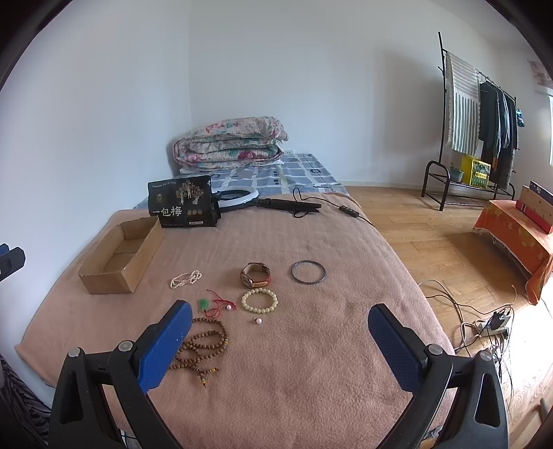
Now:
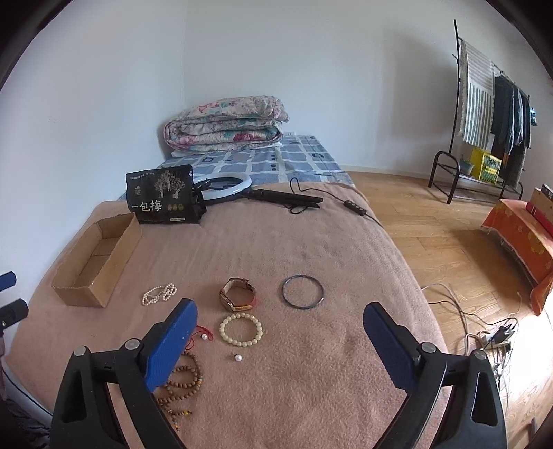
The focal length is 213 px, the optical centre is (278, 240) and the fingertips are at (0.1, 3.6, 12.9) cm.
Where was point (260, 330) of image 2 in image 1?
[276, 300]
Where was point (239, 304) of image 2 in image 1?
[257, 280]
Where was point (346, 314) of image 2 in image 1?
[345, 287]
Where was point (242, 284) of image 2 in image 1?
[258, 267]
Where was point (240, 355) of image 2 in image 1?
[260, 318]
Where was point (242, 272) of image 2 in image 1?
[258, 260]
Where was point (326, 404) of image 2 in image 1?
[334, 355]
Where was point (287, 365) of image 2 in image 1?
[299, 325]
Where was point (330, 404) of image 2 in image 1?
[337, 355]
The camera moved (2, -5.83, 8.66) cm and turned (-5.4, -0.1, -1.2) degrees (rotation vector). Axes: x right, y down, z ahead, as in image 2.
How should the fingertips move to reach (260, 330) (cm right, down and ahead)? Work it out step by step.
Match in image 1: (276, 300)
Lens distortion: too large to triangulate
Estimated depth ~ 28.6 cm
Right of the camera ~ -2.5 cm
Down from the camera ~ 13.0 cm
From the fingertips = (right, down, depth) - fingertips = (-2.5, 13.0, 28.6) - (0.1, 3.6, 12.9) = (-2.6, 9.4, 15.7) cm
Would the fingertips close on that exact spot? no
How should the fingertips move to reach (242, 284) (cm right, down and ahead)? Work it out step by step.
Match in image 1: (258, 267)
Lens distortion: small
With the camera's turn undone = (258, 267) rotated by (5.4, 0.1, 1.2) degrees = (258, 246)
Disparity in y = 246 - 284 = -38 px
Pixels from centre = 246 - 240 = 6 px
Depth = (focal length * move down - pixels from centre * move ahead) / disparity = (213 * (-5.83) - 6 * 8.66) / (-38) = (-1241.79 - 51.96) / (-38) = -1293.75 / (-38) = 34.0 cm
Right of the camera ~ -5.9 cm
Down from the camera ~ 7.2 cm
From the fingertips = (right, down, depth) - fingertips = (-5.9, 7.2, 34.0) - (0.1, 3.6, 12.9) = (-6.0, 3.6, 21.1) cm
Would the fingertips close on that exact spot? no
